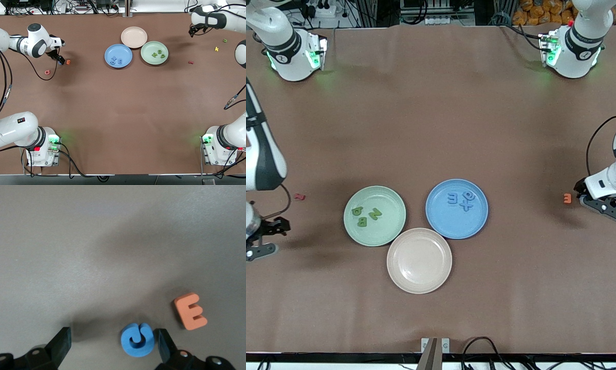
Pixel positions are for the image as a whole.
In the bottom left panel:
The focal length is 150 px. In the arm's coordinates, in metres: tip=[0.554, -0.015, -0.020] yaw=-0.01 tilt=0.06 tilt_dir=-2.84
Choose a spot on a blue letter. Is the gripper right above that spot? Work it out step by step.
Blue letter: pixel (137, 339)
Where the gripper would land: (114, 335)
Offset right in the image ≈ 0.025 m
Offset up in the image ≈ 0.007 m (as if seen from straight overhead; perspective puts the point's pixel below the landing spot)
Image right, in the arm's axes = (cos(yaw), sin(yaw)) = (cos(-0.01), sin(-0.01)) = (1.000, -0.010)
Image up, in the arm's axes = (-sin(yaw), cos(yaw)) = (0.010, 1.000)
Move = offset right × image right + offset up × image up = 0.025 × (1.000, -0.010) + 0.007 × (0.010, 1.000) = (0.025, 0.007) m
New position = tip + move = (0.554, -0.015) + (0.025, 0.007) = (0.579, -0.008) m
Distance to move = √(0.025² + 0.007²) = 0.026 m
Lined up (within 0.02 m)? 0.026 ≥ 0.02, so no
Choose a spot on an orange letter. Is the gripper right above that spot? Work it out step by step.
Orange letter: pixel (190, 311)
Where the gripper would land: (114, 335)
Offset right in the image ≈ 0.074 m
Offset up in the image ≈ 0.035 m
Image right, in the arm's axes = (cos(yaw), sin(yaw)) = (cos(-0.01), sin(-0.01)) = (1.000, -0.010)
Image up, in the arm's axes = (-sin(yaw), cos(yaw)) = (0.010, 1.000)
Move = offset right × image right + offset up × image up = 0.074 × (1.000, -0.010) + 0.035 × (0.010, 1.000) = (0.074, 0.034) m
New position = tip + move = (0.554, -0.015) + (0.074, 0.034) = (0.628, 0.019) m
Distance to move = √(0.074² + 0.034²) = 0.081 m
Lined up (within 0.02 m)? 0.081 ≥ 0.02, so no
